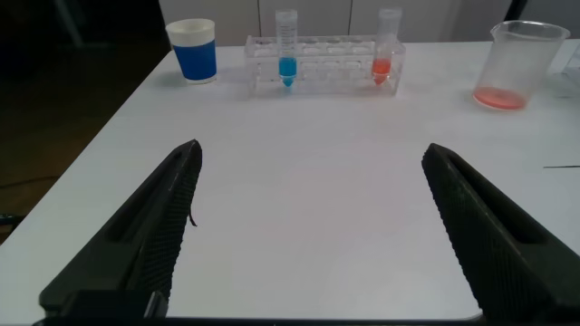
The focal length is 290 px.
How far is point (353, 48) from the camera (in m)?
0.453
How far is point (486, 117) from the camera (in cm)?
41.3
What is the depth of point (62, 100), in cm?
210.6
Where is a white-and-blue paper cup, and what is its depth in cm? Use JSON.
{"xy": [190, 32], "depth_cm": 45.0}
